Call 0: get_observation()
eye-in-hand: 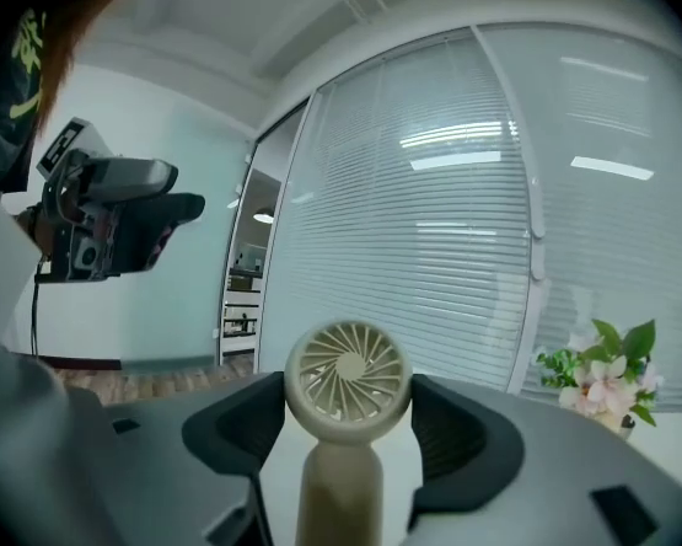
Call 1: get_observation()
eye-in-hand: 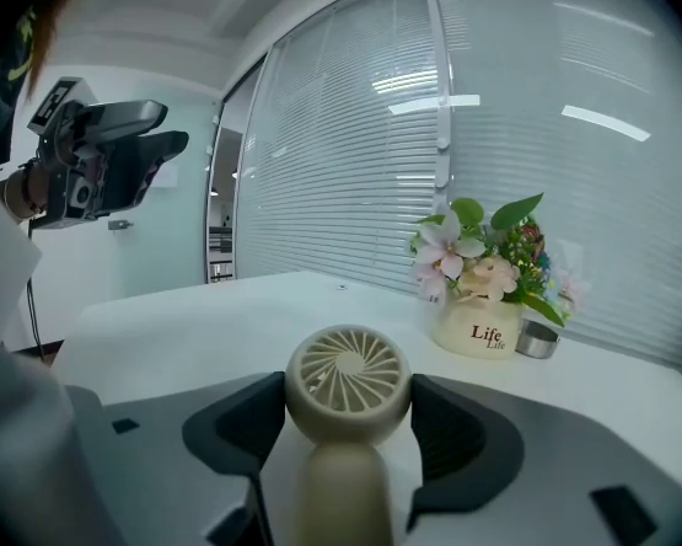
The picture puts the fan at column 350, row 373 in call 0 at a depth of 83 millimetres.
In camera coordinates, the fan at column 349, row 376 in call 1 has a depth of 78 millimetres.
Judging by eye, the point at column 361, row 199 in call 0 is 661 millimetres from the camera.
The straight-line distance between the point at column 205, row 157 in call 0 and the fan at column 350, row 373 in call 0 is 2019 millimetres.
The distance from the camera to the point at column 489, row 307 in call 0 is 364 millimetres.
